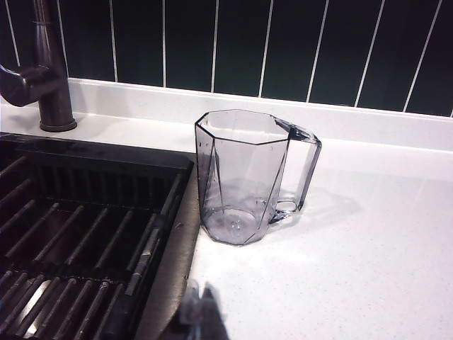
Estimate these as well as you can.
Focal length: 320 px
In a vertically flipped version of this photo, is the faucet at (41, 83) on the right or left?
left
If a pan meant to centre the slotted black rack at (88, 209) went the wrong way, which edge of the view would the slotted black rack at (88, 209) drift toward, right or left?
left
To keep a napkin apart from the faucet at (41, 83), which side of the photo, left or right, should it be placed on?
right
